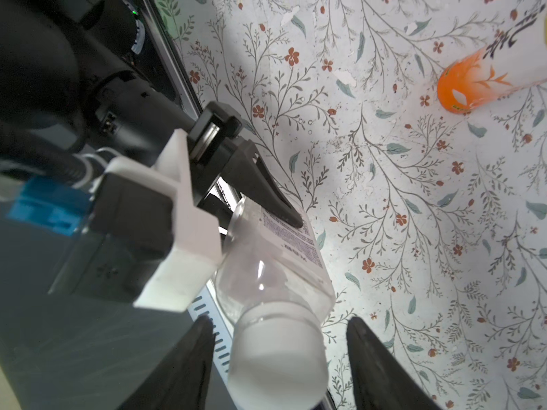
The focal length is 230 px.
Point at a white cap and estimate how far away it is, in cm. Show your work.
Location: (279, 368)
Edge pixels: (230, 356), (325, 356)
Size in pixels = 325 − 230 = 95 px
Actual size ≈ 3.6 cm
Distance from the camera = focal length × actual size ÷ size in pixels = 230 × 3.6 ÷ 95 = 8.7 cm
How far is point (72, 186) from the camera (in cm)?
8.1
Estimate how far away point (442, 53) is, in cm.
29.0
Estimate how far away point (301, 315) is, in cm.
9.4
